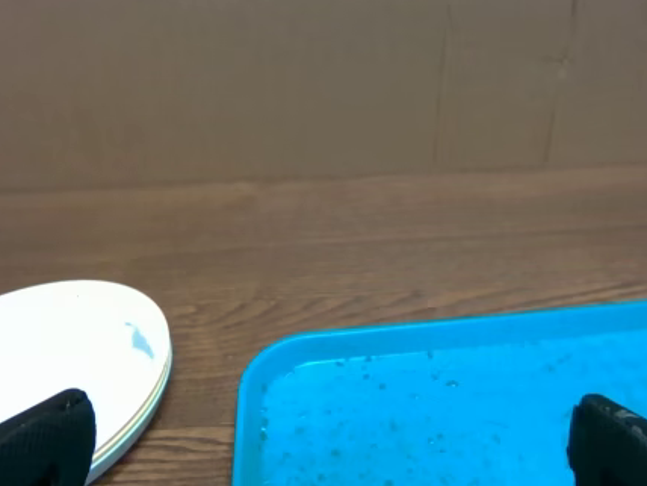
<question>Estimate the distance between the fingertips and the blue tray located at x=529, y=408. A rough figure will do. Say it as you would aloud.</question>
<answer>twenty-four centimetres</answer>
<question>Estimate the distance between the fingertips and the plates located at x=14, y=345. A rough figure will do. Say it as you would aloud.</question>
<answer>thirty-three centimetres</answer>
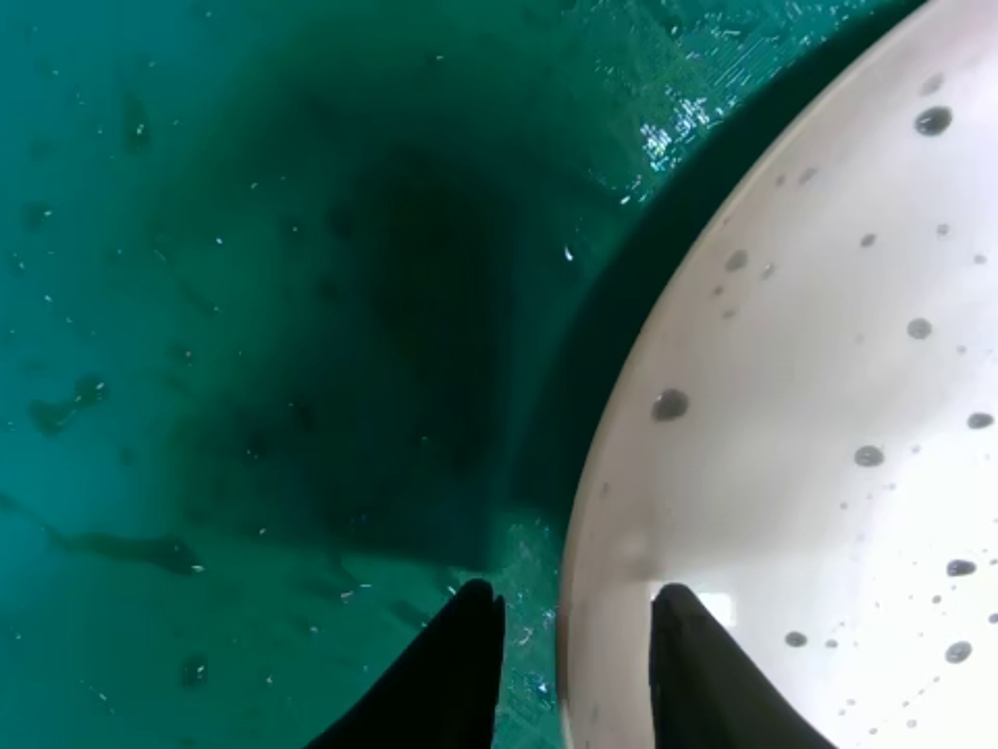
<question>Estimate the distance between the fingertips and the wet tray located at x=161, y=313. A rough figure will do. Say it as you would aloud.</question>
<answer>seven centimetres</answer>
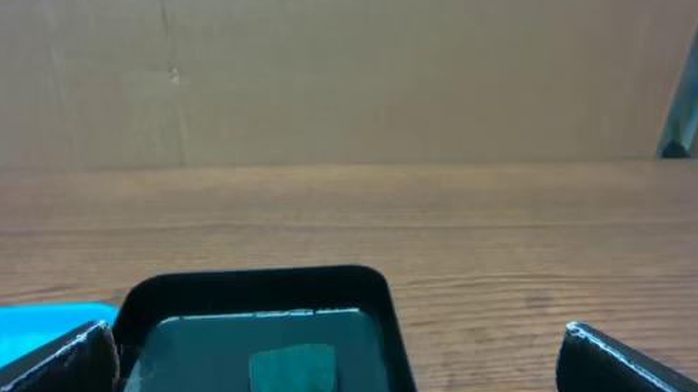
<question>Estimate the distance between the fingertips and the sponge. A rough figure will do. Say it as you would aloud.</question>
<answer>twenty centimetres</answer>
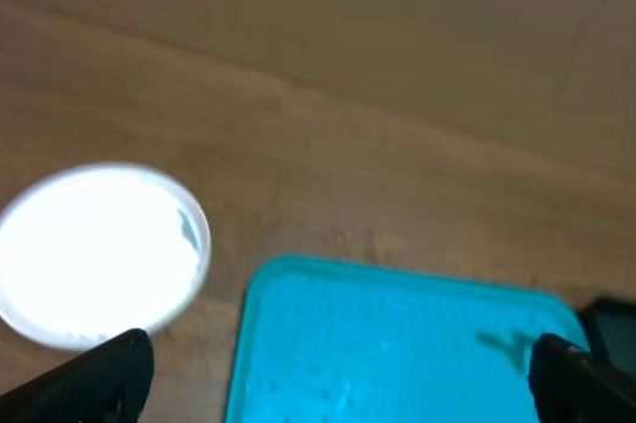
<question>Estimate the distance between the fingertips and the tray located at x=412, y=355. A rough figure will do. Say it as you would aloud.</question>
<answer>thirty-five centimetres</answer>
